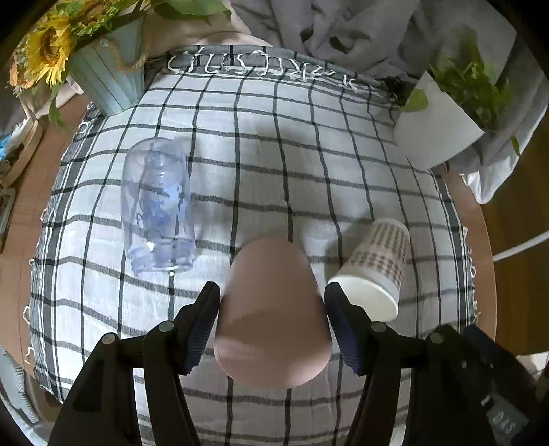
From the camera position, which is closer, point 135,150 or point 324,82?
point 135,150

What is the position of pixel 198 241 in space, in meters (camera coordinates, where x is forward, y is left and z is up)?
(0.205, 0.074, -0.008)

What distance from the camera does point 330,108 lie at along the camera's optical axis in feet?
1.027

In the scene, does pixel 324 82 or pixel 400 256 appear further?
pixel 324 82

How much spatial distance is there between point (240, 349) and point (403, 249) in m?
0.175

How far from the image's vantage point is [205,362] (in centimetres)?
16.7

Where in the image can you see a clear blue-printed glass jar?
[156, 209]

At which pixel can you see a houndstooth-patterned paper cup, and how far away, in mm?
(375,260), 165 mm

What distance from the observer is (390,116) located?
13.36 inches

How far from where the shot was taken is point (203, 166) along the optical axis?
234 millimetres

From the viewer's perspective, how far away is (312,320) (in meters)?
0.091

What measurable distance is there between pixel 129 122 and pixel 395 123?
1.609 feet

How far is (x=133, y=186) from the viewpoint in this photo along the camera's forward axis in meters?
0.148

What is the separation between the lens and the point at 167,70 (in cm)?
28.5

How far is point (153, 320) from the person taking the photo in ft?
0.561

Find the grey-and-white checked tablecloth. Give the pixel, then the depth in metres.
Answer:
(308,178), 0.250 metres

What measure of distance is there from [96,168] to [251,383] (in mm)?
313

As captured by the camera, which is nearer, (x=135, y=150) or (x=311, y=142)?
(x=135, y=150)

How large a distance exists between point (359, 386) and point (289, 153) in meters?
0.299

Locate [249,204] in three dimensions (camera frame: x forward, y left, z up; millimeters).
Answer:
(226, 25, 31)
